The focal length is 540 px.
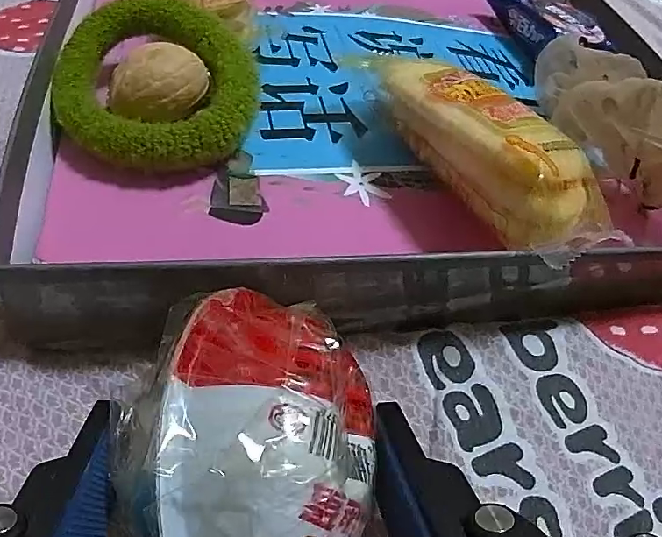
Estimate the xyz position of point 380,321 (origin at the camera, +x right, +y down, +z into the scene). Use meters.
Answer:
(0.014, 0.015, 0.148)

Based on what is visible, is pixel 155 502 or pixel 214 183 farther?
pixel 214 183

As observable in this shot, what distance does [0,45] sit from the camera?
201 mm

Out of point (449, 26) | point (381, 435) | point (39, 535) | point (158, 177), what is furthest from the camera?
point (449, 26)

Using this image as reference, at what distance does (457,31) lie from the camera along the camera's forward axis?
268 millimetres

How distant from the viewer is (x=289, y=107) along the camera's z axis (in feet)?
0.659

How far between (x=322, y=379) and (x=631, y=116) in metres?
0.154

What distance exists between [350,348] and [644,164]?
133 mm

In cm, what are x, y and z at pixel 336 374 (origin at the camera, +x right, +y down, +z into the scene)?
(0.1, 2.0, 10.2)

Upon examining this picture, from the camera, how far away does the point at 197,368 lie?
0.091 metres

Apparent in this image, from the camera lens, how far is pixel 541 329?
0.537ft

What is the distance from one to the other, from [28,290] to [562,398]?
0.148 metres

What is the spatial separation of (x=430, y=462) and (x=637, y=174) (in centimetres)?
15.2

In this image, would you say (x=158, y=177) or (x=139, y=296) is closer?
(x=139, y=296)

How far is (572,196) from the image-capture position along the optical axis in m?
0.151

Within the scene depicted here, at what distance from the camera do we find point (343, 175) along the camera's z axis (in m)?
0.183

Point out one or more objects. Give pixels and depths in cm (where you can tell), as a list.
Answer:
- beige scrunchie (647, 130): 16.9 cm
- green ring (156, 95)
- blue snack packet (542, 16): 25.3 cm
- shallow grey box (349, 279): 13.0 cm

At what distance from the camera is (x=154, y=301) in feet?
0.401
